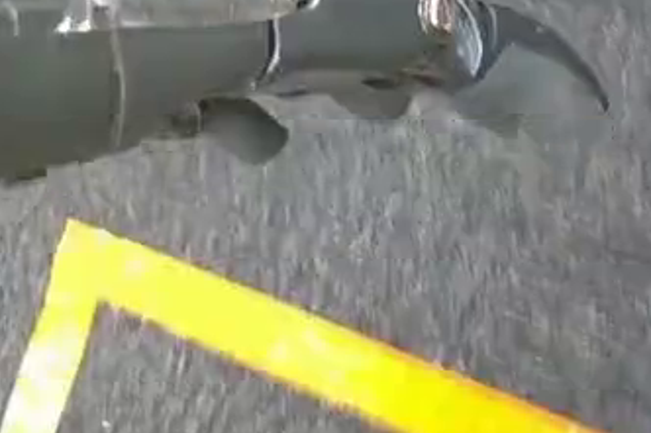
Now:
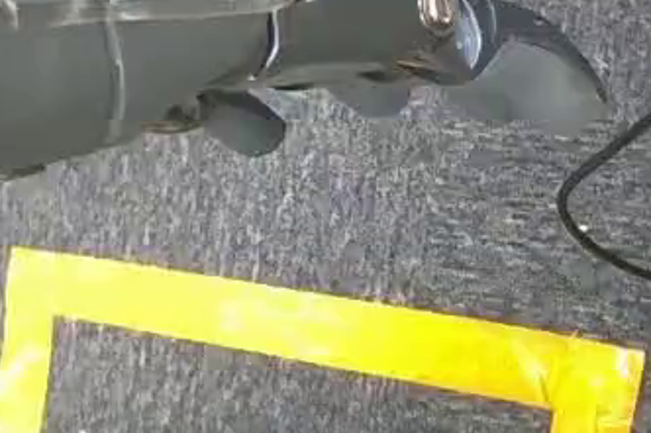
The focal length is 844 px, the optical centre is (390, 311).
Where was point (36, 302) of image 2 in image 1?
[82, 283]
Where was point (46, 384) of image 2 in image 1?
[76, 366]
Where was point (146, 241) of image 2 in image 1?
[208, 246]
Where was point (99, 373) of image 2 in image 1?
[133, 367]
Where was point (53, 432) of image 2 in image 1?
[75, 415]
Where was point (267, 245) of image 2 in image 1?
[333, 279]
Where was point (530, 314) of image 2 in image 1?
[592, 413]
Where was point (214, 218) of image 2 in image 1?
[283, 238]
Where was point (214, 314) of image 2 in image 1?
[264, 336]
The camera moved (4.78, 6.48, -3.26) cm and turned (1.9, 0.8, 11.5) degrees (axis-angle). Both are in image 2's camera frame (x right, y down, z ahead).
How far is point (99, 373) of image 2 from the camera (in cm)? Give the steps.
Match in image 1: (133, 367)
Lens distortion: small
With the camera's turn undone = (133, 367) rotated by (-1.9, -0.8, -11.5) degrees = (138, 447)
Disparity in y = 447 - 373 = 74 px
Pixels from centre = 447 - 311 = 136 px
Depth = (focal length · move down - pixels from centre · move ahead) / disparity = (844 · 6.48 - 136 · (-3.26)) / 74 = (5469.12 - (-443.36)) / 74 = 5912.48 / 74 = 79.9 cm
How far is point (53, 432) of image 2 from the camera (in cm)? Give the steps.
Match in image 1: (75, 415)
Lens distortion: small
With the camera's turn undone = (75, 415) rotated by (-1.9, -0.8, -11.5) degrees = (90, 507)
Disparity in y = 507 - 432 = 75 px
Pixels from centre = 507 - 311 = 196 px
Depth = (focal length · move down - pixels from centre · move ahead) / disparity = (844 · 6.48 - 196 · (-3.26)) / 75 = (5469.12 - (-638.96)) / 75 = 6108.08 / 75 = 81.4 cm
